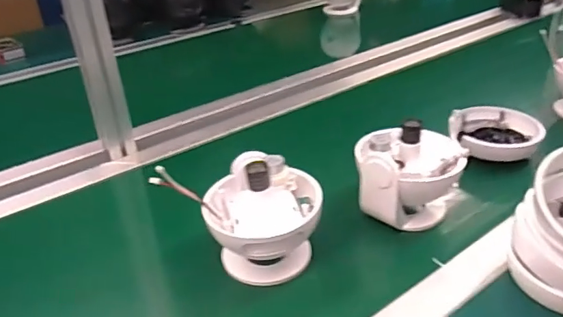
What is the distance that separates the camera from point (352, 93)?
922 millimetres

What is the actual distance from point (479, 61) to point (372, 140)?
1.912 ft

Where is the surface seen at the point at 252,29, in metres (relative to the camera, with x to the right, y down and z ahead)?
(-0.096, -0.428, 1.621)

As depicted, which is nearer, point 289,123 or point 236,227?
point 236,227

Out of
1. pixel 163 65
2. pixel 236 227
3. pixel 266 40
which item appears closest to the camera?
pixel 236 227

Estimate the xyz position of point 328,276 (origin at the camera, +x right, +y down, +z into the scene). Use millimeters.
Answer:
(87, 216, 894)

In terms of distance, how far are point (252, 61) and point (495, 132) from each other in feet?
3.500

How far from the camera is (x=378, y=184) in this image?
20.35 inches

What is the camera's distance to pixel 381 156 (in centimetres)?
52.0

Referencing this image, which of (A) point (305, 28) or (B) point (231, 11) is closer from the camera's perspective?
(B) point (231, 11)

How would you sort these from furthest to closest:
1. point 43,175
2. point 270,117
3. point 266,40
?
1. point 266,40
2. point 270,117
3. point 43,175

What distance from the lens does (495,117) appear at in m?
0.703

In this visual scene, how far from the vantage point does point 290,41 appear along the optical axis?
171.2 centimetres

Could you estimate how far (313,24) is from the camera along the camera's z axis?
5.722ft

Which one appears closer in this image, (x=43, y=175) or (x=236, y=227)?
(x=236, y=227)

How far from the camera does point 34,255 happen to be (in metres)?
0.817

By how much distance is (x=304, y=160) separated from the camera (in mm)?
883

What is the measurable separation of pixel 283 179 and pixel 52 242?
1.719ft

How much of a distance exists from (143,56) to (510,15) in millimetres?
985

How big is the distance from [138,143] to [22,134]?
0.836 meters

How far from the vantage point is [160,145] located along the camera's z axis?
77.0 centimetres

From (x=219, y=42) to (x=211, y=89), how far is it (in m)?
0.152

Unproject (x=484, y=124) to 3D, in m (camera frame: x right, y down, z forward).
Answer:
(0.291, -0.049, 0.701)
